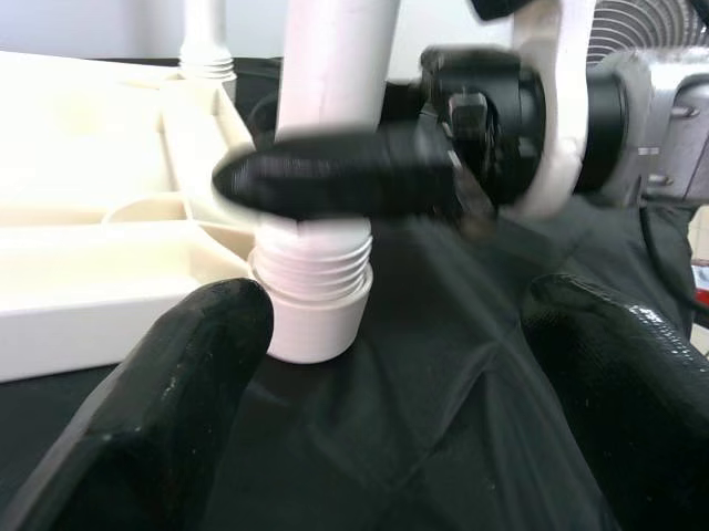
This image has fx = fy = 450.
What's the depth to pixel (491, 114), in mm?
129 mm.
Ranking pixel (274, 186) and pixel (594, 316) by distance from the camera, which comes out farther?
Pixel (274, 186).
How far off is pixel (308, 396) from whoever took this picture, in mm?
180 mm.
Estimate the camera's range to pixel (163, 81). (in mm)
334 mm.
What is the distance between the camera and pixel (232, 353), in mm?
77 mm.
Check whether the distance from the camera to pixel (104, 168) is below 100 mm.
No.
